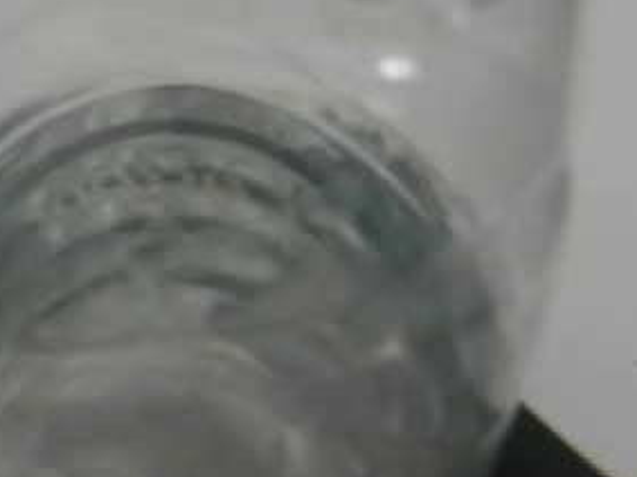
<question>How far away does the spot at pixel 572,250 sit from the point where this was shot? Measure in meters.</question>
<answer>Roughly 0.236 m.</answer>
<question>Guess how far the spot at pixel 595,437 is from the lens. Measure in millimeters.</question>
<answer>Roughly 202 mm.</answer>
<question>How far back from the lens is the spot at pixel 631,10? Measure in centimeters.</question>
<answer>Roughly 31.1 cm.</answer>
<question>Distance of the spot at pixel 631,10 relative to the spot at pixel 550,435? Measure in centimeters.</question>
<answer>Roughly 23.4 cm.</answer>
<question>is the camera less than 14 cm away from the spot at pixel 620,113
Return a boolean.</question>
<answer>False</answer>
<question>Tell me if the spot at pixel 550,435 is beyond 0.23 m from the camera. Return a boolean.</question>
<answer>False</answer>
